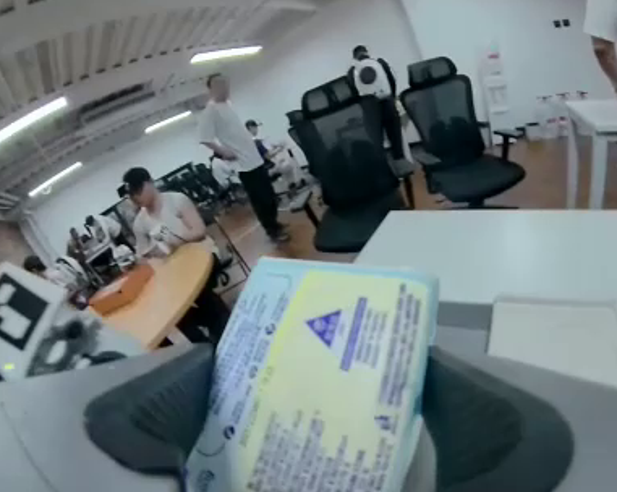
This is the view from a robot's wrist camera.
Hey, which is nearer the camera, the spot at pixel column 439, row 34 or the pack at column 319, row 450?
the pack at column 319, row 450
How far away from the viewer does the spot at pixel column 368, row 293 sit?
8.3 centimetres
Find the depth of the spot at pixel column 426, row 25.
238.1 centimetres
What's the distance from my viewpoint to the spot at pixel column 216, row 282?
161.6 centimetres
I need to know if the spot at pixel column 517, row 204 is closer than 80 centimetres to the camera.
no
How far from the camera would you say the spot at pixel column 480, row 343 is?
26.2 centimetres
